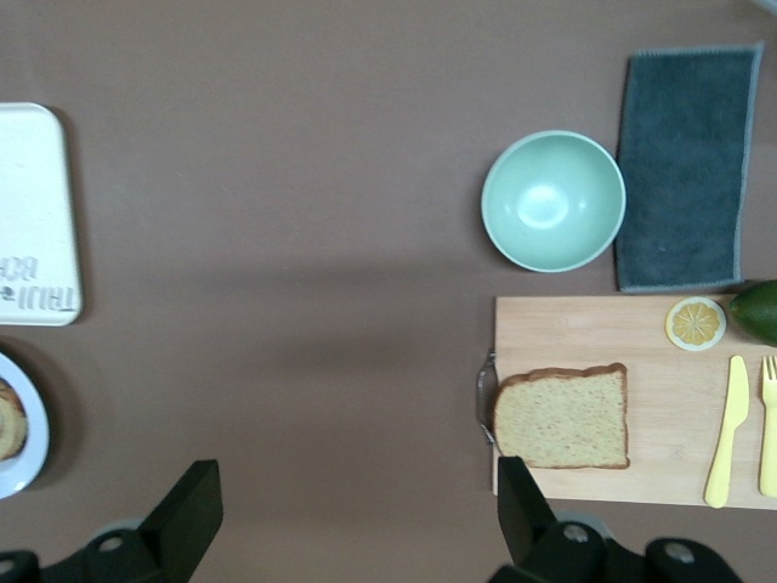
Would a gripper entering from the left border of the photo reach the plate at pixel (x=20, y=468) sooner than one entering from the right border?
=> yes
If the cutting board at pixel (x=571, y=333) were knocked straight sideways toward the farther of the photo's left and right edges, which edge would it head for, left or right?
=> left
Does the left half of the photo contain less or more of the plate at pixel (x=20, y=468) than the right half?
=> more
